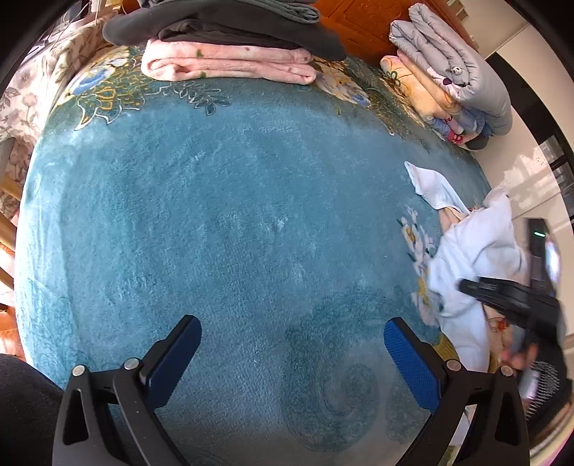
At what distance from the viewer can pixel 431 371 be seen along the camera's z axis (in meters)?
0.058

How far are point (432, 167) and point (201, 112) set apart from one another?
51.8 centimetres

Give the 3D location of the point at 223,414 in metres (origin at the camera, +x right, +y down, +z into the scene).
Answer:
(-0.048, 0.117, 0.121)

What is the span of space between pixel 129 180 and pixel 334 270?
206mm

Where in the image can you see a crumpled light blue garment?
[477,251]

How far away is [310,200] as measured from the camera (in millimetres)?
223

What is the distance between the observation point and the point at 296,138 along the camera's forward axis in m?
0.250

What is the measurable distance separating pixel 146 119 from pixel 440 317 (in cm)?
45.1

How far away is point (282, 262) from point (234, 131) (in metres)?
0.156

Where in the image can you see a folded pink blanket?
[229,60]

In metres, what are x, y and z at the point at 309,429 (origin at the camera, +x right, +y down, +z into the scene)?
(0.016, 0.148, 0.137)

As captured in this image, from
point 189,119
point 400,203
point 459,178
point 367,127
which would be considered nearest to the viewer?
point 189,119

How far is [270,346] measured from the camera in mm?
155

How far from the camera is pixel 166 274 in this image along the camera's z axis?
14.1 centimetres

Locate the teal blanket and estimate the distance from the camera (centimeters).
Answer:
(215,214), 17.3 centimeters

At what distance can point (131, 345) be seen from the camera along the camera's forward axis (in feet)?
0.367

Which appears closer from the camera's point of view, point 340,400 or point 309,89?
point 340,400

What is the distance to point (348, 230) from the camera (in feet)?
0.759

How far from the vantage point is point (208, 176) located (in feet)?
0.596

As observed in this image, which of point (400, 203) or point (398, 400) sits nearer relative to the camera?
point (398, 400)
